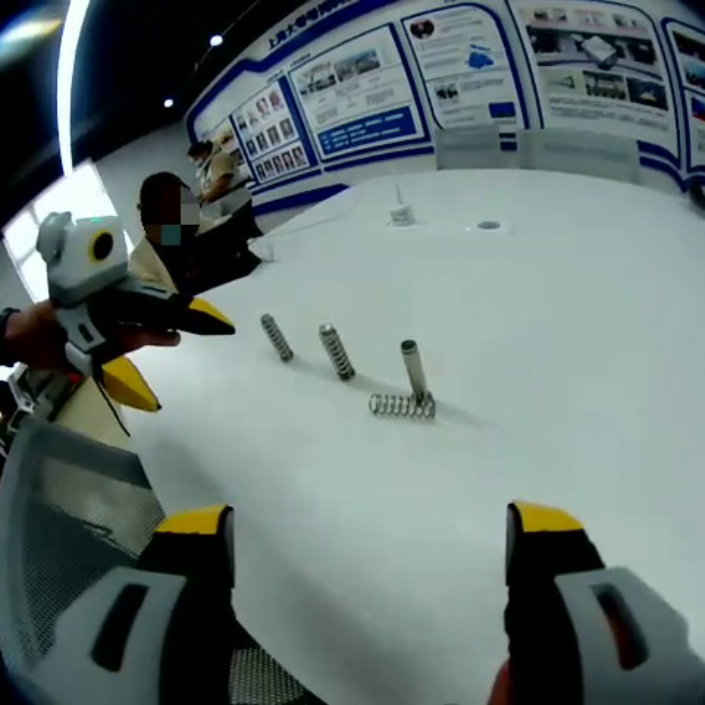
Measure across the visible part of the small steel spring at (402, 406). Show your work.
Actual size ~ 5.4 cm
Opposite edges: (369, 406), (435, 406)
Apparent size = 435 - 369 = 66 px
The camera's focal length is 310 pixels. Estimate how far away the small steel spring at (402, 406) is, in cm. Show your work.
Distance from the camera = focal length * actual size / apparent size = 310 * 5.4 / 66 = 25.4 cm
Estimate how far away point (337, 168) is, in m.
2.491
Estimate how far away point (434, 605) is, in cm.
13.1
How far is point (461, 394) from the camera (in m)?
0.237
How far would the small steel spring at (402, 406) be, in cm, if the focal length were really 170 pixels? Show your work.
Distance from the camera = focal length * actual size / apparent size = 170 * 5.4 / 66 = 13.9 cm
